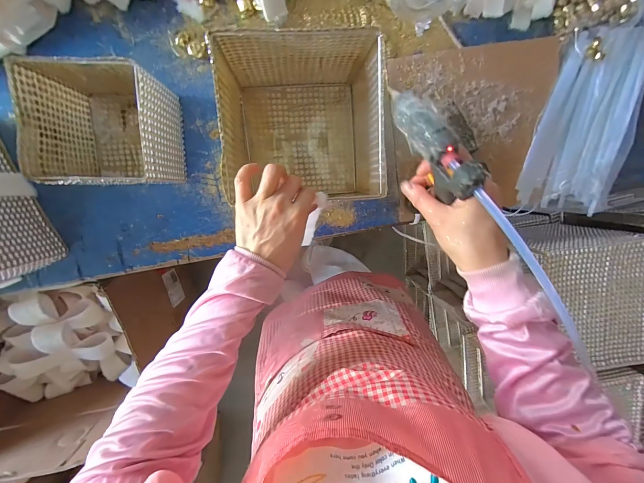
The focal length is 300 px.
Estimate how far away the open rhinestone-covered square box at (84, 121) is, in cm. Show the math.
Opposite edges: (15, 120), (183, 120)
Actual span ≈ 26.8 cm
Apparent span = 183 - 15 = 168 px
Distance from the camera = focal length · actual span / apparent span = 300 · 26.8 / 168 = 47.9 cm
